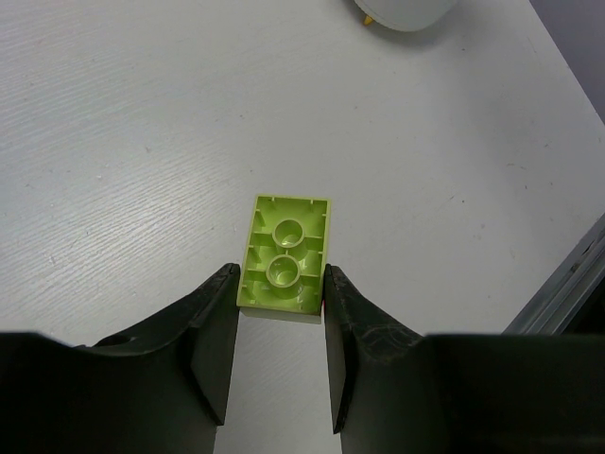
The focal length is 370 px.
What's the camera depth reading for the spot at pixel (90, 183) in cm? Answer: 28.9 centimetres
Let me know the depth of the spot at pixel (261, 143). Give it in cm. Answer: 35.0 centimetres
What's the depth of the spot at pixel (138, 309) in this frame in cm? Answer: 28.5 centimetres
What's the straight distance from the spot at pixel (216, 242) over to the spot at pixel (80, 129) in cm? Answer: 14.1 centimetres
Is the spot at pixel (216, 242) nearer the camera than the spot at pixel (144, 427) is? Return a boolean. Answer: false
